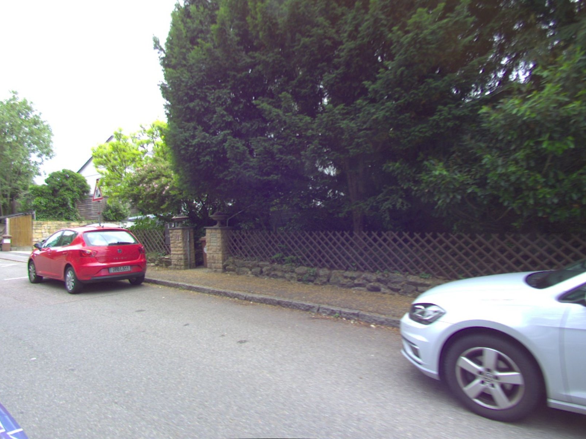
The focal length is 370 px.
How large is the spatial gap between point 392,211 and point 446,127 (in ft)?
7.85

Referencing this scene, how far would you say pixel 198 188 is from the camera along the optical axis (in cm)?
901

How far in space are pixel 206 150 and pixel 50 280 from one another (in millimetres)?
5788

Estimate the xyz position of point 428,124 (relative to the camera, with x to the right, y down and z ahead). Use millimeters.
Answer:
(2075, -1424, 5726)

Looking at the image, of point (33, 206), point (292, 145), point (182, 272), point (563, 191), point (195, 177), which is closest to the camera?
point (563, 191)

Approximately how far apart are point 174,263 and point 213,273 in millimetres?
1913

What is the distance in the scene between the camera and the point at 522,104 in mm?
4721

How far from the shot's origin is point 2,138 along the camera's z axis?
2266 centimetres

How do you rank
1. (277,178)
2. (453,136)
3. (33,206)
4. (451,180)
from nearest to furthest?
(451,180)
(453,136)
(277,178)
(33,206)

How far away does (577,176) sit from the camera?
4.87m

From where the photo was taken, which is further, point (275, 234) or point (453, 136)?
point (275, 234)

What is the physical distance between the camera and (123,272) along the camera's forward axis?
7898 mm

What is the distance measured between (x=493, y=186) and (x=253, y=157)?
170 inches

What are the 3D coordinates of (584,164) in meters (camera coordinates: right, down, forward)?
(3.88, -0.71, 5.07)

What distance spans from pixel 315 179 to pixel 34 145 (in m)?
26.4

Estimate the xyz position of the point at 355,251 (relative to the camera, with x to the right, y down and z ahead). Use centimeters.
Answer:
(131, 65, 779)

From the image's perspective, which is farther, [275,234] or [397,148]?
[275,234]

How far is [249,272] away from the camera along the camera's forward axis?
350 inches

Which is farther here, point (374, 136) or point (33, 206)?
point (33, 206)

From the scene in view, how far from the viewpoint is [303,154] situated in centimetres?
722

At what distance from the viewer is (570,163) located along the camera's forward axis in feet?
16.3

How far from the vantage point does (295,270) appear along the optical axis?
319 inches

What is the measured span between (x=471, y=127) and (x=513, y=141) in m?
0.67
